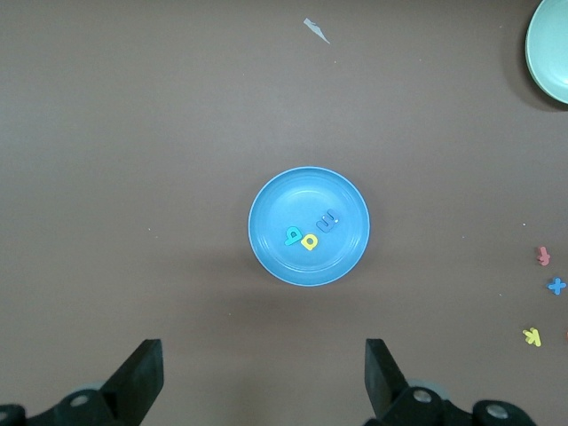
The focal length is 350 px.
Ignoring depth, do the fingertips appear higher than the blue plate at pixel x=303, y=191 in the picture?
No
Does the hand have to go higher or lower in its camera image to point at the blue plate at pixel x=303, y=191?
Up
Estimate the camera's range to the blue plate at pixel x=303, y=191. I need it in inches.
Around 22.5in
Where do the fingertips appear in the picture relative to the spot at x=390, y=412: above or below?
Above
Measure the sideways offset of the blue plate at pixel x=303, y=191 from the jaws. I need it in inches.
Right: 1.4in
